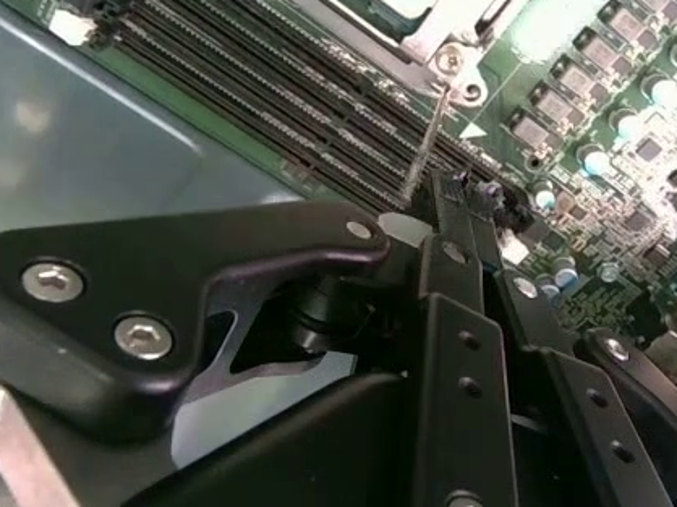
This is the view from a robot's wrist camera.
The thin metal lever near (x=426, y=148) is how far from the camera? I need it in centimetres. 20.7 centimetres
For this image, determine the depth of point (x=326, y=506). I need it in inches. 2.7 inches
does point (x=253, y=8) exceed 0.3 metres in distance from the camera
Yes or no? no
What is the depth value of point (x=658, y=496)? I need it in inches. 3.0 inches
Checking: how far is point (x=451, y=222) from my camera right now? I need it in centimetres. 13.9 centimetres
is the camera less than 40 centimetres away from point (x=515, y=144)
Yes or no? yes
